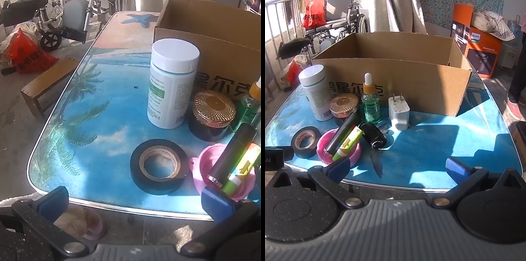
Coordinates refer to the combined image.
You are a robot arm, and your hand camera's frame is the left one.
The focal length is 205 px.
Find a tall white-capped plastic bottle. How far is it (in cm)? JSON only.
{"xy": [171, 85], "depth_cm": 21.2}
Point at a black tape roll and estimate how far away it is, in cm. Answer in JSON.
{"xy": [159, 170], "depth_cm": 23.3}
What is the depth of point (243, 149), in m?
0.207
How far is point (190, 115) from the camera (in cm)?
25.8
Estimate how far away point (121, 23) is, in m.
0.505
